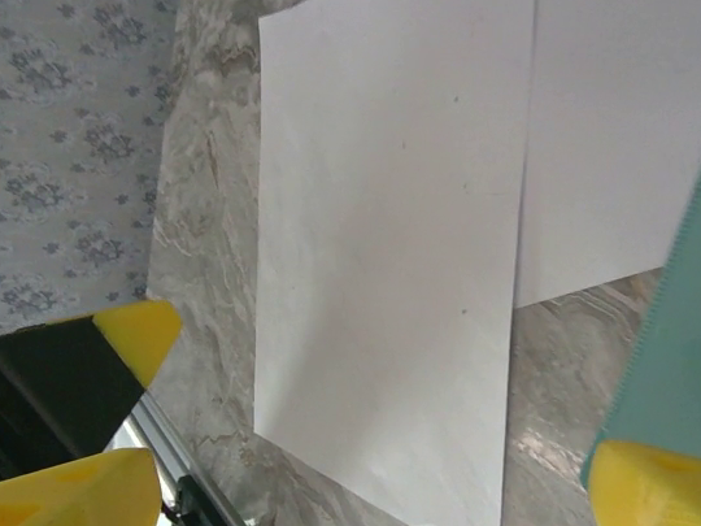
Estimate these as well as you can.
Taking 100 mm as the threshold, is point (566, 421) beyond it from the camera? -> yes
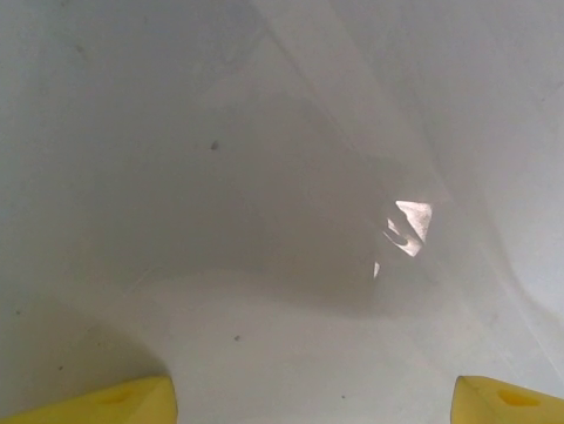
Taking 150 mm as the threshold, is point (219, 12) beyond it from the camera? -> no
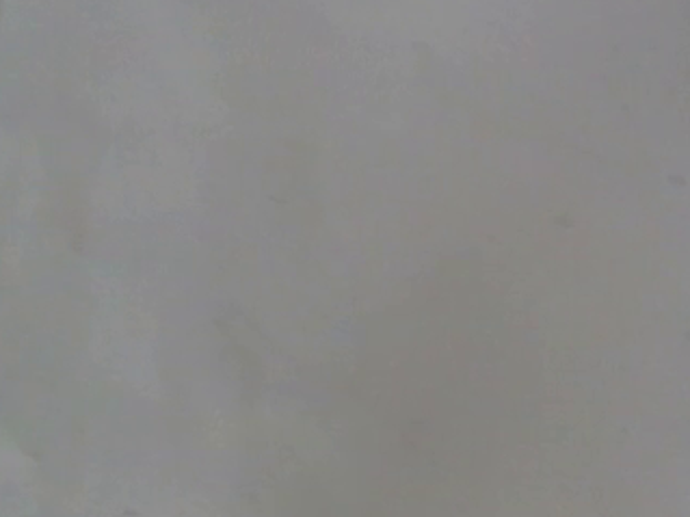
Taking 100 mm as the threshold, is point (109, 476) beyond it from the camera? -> yes
